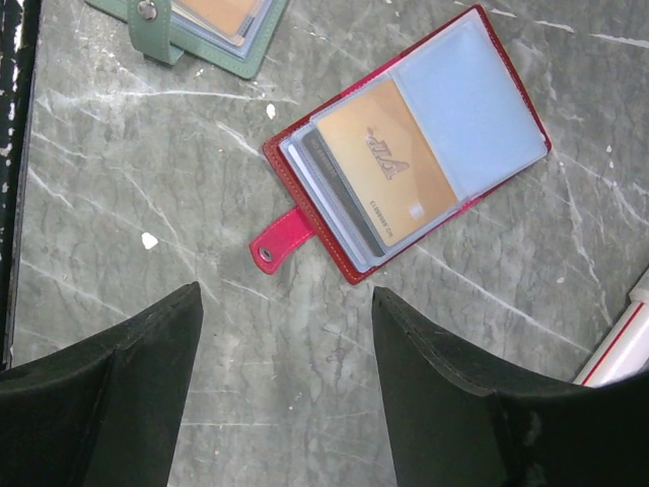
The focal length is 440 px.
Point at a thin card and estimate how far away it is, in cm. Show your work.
Position in the image: (312, 141)
Opposite edges: (307, 133), (377, 256)
Size in the image = √((377 - 307)² + (256 - 133)²) = 142 px
Physical size ≈ 8.4 cm
Distance = focal length × physical size / size in the image = 440 × 8.4 / 142 = 26.0 cm
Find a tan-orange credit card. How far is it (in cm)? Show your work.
Position in the image: (369, 129)
Opposite edges: (352, 99), (422, 225)
Size in the image = √((422 - 352)² + (225 - 99)²) = 144 px
Physical size ≈ 8.6 cm
Distance = focal length × physical size / size in the image = 440 × 8.6 / 144 = 26.3 cm
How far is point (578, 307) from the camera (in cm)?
30.6
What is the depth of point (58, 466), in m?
0.064
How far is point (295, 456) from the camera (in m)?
0.295
